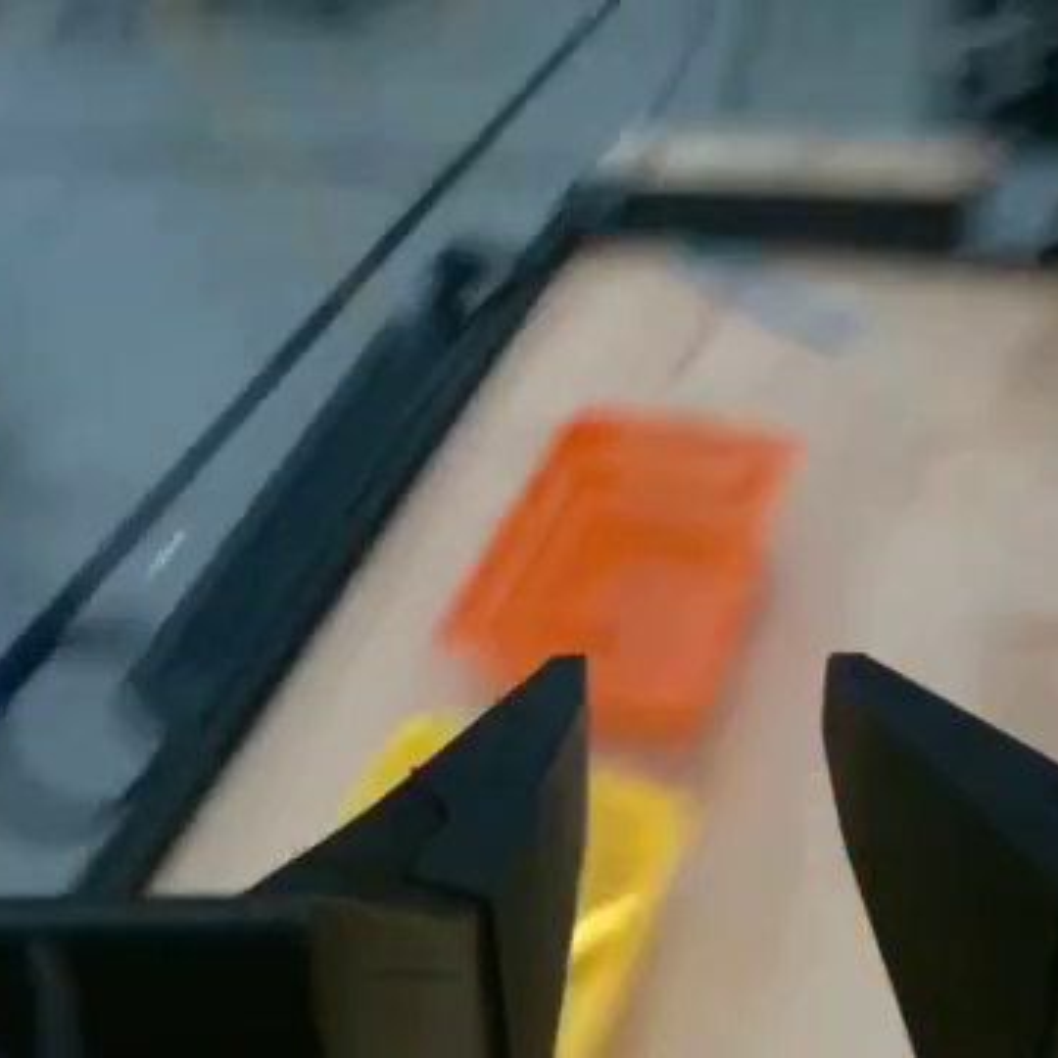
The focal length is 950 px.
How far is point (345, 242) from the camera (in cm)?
259.2
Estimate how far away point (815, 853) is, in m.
0.360
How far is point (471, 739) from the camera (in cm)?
8.1
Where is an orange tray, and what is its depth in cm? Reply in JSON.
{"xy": [624, 559], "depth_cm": 47.3}
